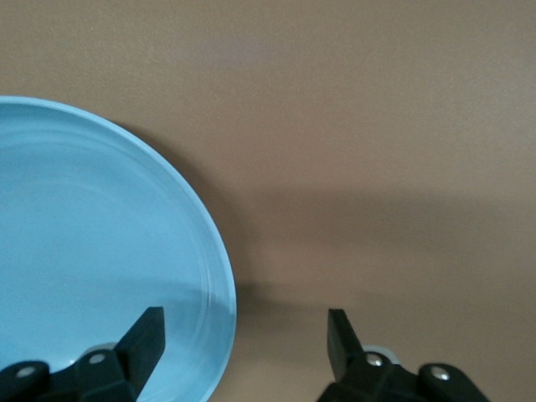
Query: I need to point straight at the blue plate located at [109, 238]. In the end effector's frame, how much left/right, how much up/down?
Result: 78 mm left and 38 mm up
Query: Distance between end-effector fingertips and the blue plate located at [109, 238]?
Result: 89 mm
